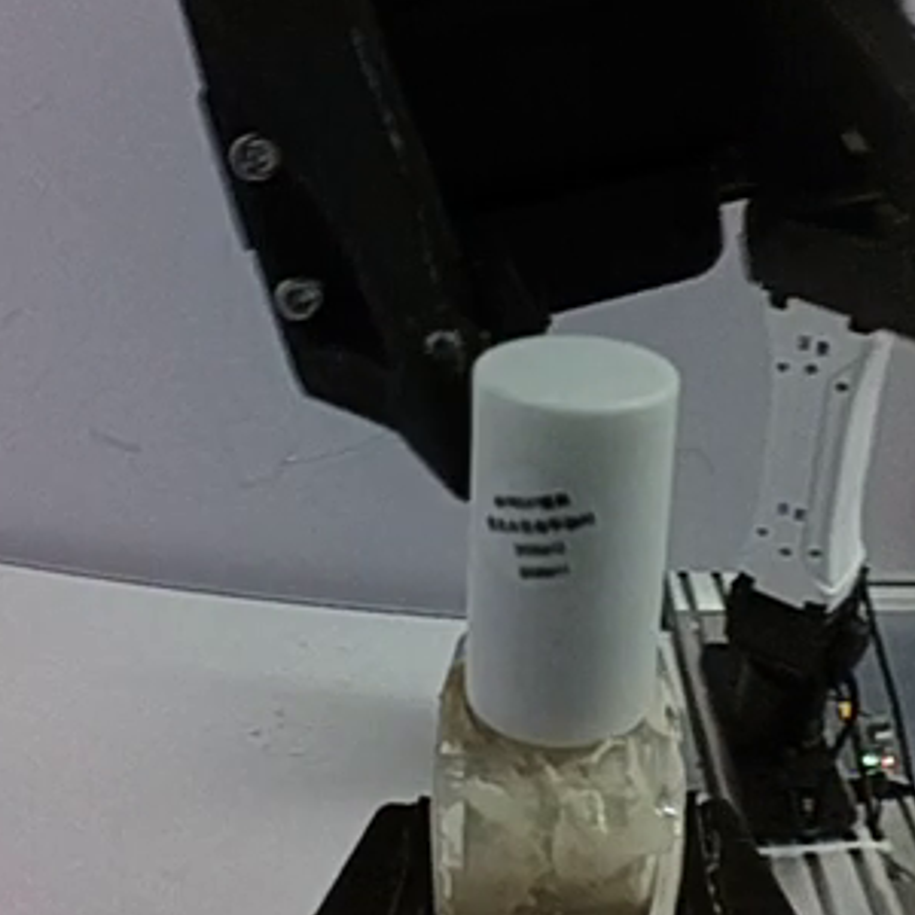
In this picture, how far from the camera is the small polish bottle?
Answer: 8 cm
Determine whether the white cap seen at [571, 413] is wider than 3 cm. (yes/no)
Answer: no
